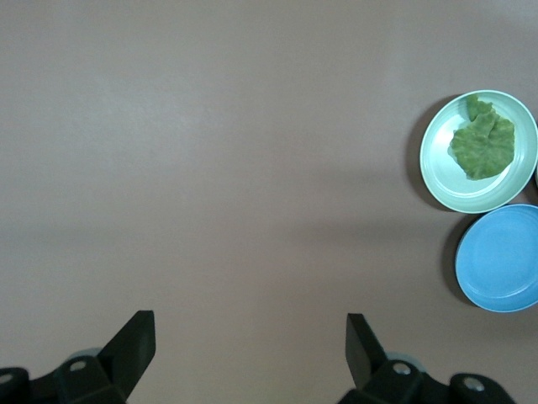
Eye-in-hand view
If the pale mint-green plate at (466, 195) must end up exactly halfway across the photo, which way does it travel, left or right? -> left
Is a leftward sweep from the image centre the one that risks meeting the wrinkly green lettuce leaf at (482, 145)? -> no
